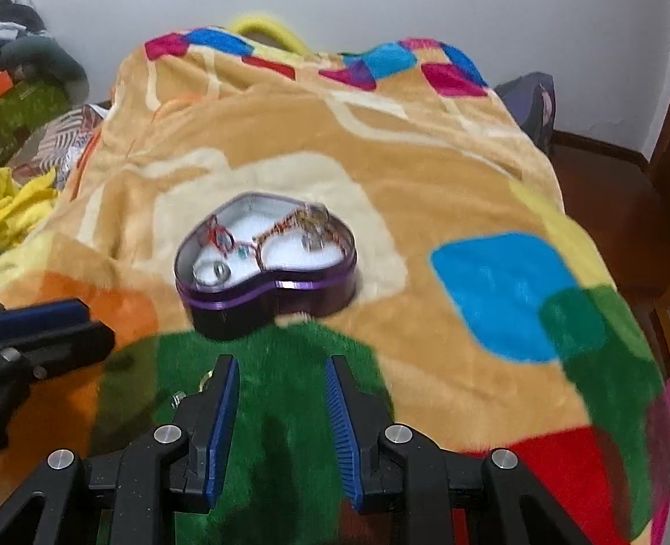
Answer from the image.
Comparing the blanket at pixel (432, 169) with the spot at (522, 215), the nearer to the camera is the spot at (522, 215).
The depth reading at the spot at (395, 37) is 47 inches.
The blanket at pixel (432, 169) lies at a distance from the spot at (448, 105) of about 14 inches.
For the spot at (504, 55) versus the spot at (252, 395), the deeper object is the spot at (504, 55).
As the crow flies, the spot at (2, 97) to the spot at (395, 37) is 65 inches.
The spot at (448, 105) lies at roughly 22 inches from the camera.
